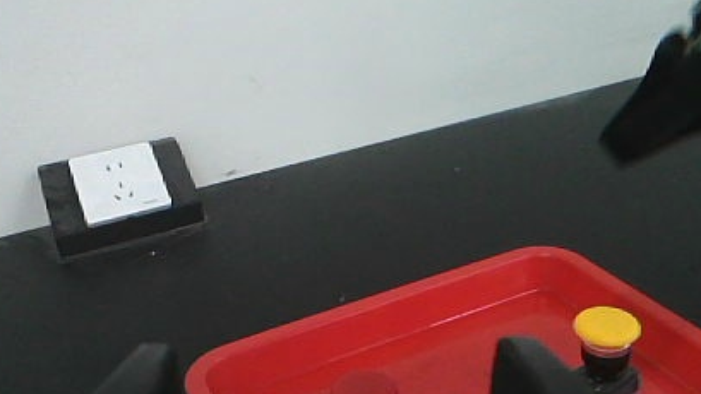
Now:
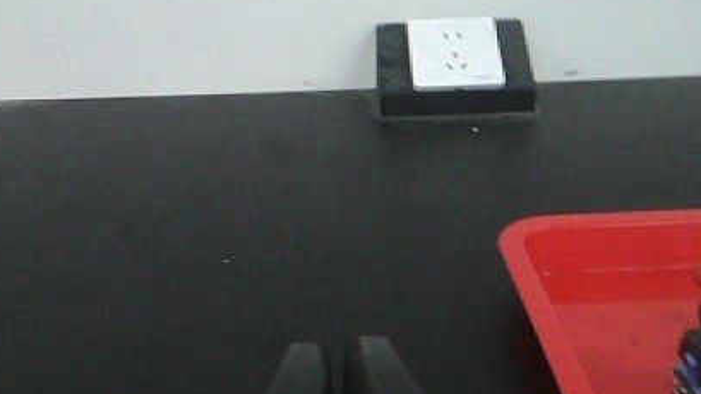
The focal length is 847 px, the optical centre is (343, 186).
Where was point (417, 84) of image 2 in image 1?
[89, 221]
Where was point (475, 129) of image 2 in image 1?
[153, 252]
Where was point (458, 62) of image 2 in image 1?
[125, 192]
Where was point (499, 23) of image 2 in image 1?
[156, 145]
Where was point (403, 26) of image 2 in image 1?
[65, 164]
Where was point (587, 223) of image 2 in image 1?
[255, 344]
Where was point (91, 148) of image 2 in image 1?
out of view
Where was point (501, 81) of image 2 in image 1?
[167, 201]
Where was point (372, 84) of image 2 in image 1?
[47, 224]
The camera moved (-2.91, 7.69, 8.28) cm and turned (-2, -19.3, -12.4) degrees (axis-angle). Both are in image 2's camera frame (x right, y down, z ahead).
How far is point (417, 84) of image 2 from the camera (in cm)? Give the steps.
Same point in image 1: (89, 221)
Lens distortion: small
Corrected for the turn = (89, 221) rotated by (2, 19.3, 12.4) degrees = (381, 168)
Disparity in y = 168 - 84 = 84 px
Pixels from centre = 168 - 186 = -18 px
Depth = (focal length · move down - pixels from centre · move ahead) / disparity = (847 · 7.69 - (-18) · 8.28) / 84 = (6513.43 - (-149.04)) / 84 = 6662.47 / 84 = 79.3 cm
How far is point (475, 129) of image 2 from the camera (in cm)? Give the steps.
Same point in image 1: (153, 252)
Lens distortion: small
Corrected for the turn = (153, 252) rotated by (2, 19.3, 12.4) degrees = (433, 210)
Disparity in y = 210 - 129 = 81 px
Pixels from centre = 210 - 186 = 24 px
Depth = (focal length · move down - pixels from centre · move ahead) / disparity = (847 · 7.69 - 24 · 8.28) / 81 = (6513.43 - 198.72) / 81 = 6314.71 / 81 = 78.0 cm
